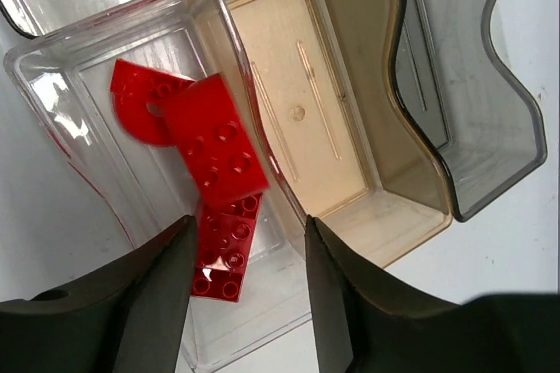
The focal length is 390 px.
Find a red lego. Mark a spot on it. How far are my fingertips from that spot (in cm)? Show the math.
Where the fingertips would meet: at (250, 225), depth ≈ 14.9 cm
Red lego: at (205, 128), depth ≈ 17.6 cm
Forward = object depth - fingertip depth = 17.6 - 14.9 = 2.7 cm
Right of the fingertips ≈ -2.1 cm
Down from the fingertips ≈ -4.0 cm
Distance = sqrt(forward^2 + right^2 + down^2) = sqrt(2.7^2 + (-2.1)^2 + (-4.0)^2) = 5.3 cm
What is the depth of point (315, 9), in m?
0.23
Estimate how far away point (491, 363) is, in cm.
3.5
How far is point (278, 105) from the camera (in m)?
0.24
